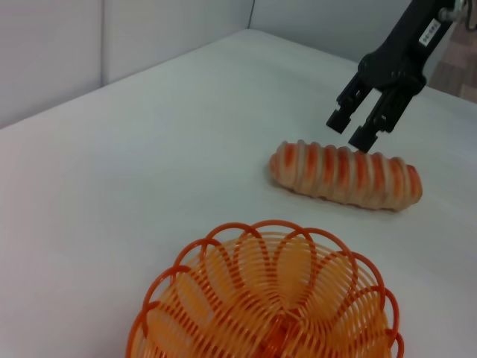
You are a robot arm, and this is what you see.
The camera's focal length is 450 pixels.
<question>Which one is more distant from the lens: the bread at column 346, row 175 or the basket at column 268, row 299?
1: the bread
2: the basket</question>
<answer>1</answer>
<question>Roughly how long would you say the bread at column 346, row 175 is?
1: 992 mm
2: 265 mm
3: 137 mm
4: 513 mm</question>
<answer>3</answer>
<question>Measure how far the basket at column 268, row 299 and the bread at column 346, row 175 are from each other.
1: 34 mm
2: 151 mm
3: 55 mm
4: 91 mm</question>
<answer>2</answer>
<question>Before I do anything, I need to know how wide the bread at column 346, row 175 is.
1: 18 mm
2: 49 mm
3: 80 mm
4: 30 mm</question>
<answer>2</answer>
